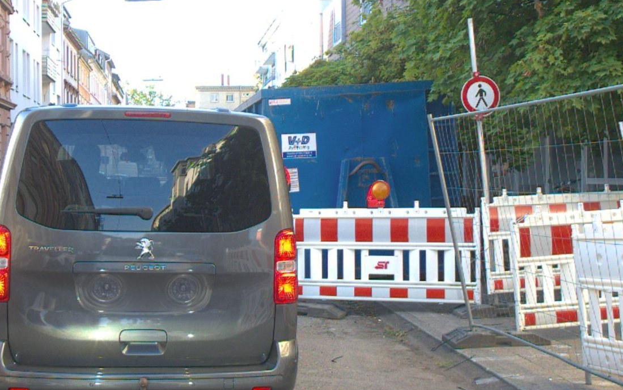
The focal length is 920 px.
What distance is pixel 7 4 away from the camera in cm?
3490

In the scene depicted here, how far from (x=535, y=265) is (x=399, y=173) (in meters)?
5.02

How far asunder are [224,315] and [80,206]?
0.97 metres

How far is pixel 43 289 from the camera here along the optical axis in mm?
4830

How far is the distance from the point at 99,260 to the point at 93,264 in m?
0.04

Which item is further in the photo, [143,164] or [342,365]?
[342,365]

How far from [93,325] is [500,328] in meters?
4.28

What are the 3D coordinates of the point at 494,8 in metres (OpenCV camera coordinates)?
(2.04, -1.99, 10.41)

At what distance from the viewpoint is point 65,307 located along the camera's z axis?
15.9 ft

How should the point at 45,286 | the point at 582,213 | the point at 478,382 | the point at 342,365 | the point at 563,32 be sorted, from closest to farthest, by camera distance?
1. the point at 45,286
2. the point at 478,382
3. the point at 342,365
4. the point at 563,32
5. the point at 582,213

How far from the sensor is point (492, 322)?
376 inches

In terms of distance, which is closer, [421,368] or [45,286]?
[45,286]

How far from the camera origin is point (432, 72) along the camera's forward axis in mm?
13371

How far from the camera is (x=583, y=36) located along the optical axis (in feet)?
30.0

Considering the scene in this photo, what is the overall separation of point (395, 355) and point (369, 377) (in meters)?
0.96

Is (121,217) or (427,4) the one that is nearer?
(121,217)

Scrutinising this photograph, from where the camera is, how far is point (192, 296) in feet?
16.3

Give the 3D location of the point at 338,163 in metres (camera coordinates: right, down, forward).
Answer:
(0.34, -0.38, 11.77)

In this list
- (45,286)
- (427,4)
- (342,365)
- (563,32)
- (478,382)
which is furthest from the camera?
(427,4)

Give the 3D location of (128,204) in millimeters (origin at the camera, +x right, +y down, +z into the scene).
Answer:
(-997, 48, 4930)

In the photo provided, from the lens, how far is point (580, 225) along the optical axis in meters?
8.23

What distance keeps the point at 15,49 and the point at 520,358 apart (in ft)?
118

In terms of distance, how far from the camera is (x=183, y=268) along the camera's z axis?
16.4 ft
